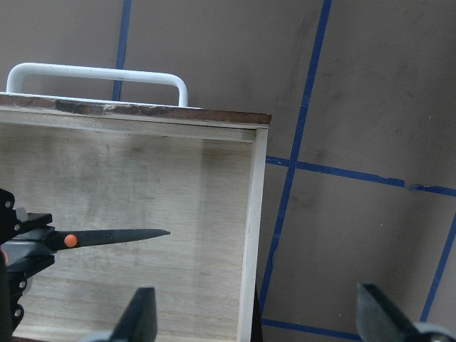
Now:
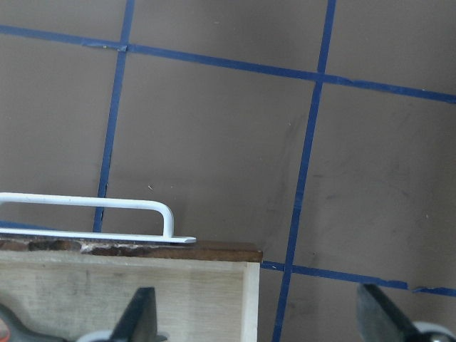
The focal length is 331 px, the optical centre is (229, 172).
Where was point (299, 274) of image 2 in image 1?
[303, 170]
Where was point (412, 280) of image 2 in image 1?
[409, 177]
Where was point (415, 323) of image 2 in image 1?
[408, 218]
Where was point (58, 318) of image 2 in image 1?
[82, 186]
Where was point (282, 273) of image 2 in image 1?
[287, 168]
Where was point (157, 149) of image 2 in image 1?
[169, 44]
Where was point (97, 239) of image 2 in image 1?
[118, 103]
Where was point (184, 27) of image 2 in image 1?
out of view
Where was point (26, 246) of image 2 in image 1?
[54, 104]
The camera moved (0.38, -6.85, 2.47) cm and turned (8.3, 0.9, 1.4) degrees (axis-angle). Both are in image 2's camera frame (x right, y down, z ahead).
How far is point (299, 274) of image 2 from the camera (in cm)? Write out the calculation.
Match in image 1: (303, 170)
Lens distortion: small
Without the rotation = (303, 170) rotated by (-8.3, -0.9, -1.4) degrees = (299, 216)
Disparity in y = 216 - 274 = -58 px
Pixels from centre = 216 - 172 = 44 px
Depth = (focal length * move down - pixels from centre * move ahead) / disparity = (331 * (-6.85) - 44 * 2.47) / (-58) = (-2267.35 - 108.68) / (-58) = -2376.03 / (-58) = 41.0 cm
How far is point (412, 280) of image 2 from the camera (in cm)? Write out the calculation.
Match in image 1: (409, 177)
Lens distortion: small
Without the rotation = (409, 177) rotated by (-8.3, -0.9, -1.4) degrees = (405, 221)
Disparity in y = 221 - 280 = -59 px
Pixels from centre = 221 - 172 = 49 px
Depth = (focal length * move down - pixels from centre * move ahead) / disparity = (331 * (-6.85) - 49 * 2.47) / (-59) = (-2267.35 - 121.03) / (-59) = -2388.38 / (-59) = 40.5 cm
